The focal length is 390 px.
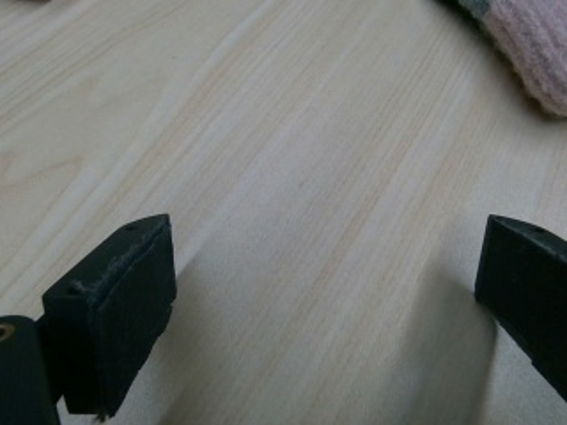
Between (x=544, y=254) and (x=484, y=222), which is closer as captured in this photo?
(x=544, y=254)

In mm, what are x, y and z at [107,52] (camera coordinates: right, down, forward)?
(-68, -62, 148)

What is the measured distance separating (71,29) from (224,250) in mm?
118

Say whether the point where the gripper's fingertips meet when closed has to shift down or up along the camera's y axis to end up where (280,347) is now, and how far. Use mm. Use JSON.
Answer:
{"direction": "down", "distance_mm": 26}

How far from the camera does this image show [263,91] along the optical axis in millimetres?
137

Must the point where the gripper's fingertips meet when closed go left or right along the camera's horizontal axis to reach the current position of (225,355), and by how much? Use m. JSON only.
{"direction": "left", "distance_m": 0.027}

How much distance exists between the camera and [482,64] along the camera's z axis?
14.1 centimetres

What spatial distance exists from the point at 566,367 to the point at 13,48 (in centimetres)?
19.8

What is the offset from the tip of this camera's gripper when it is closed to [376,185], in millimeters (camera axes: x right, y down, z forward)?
(16, -16, 4)

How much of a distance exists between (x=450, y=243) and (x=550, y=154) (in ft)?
0.162

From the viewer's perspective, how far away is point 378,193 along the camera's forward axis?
0.382 ft

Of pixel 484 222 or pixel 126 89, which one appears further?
pixel 126 89

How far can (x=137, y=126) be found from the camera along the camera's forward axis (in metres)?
0.131

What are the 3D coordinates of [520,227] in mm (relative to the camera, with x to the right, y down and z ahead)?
(50, 3, 80)

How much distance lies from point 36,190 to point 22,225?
0.012 meters

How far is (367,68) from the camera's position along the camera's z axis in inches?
5.57

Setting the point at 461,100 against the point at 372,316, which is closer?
the point at 372,316

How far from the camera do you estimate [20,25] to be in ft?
0.514

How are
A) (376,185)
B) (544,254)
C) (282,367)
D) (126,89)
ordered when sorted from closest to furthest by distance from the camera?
(544,254), (282,367), (376,185), (126,89)

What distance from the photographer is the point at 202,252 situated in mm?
108

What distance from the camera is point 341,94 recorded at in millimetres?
135

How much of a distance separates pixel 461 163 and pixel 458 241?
0.091ft

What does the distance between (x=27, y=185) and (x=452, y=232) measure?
0.424 ft

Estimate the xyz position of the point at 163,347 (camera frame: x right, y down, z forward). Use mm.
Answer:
(-30, 34, 97)

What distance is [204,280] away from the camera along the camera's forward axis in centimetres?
10.5

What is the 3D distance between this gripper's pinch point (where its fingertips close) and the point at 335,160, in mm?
26

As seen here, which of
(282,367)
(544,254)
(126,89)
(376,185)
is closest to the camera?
(544,254)
